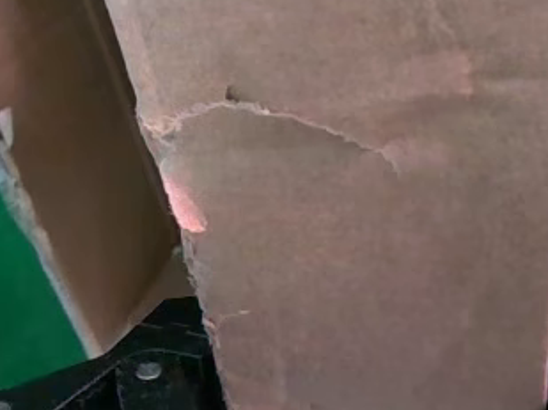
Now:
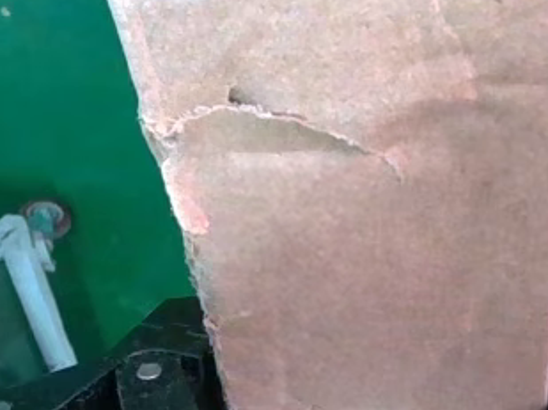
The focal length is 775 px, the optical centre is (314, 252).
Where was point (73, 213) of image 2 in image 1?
out of view
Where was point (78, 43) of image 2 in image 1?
out of view
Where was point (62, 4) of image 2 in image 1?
out of view
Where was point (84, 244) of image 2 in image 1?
out of view
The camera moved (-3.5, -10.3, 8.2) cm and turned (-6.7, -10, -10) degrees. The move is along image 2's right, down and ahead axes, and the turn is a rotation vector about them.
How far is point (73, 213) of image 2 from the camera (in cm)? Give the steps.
Same point in image 1: out of view, so can't triangulate
Estimated depth ~ 162.4 cm
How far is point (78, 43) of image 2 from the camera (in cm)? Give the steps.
Same point in image 1: out of view, so can't triangulate
Estimated depth ~ 133.9 cm
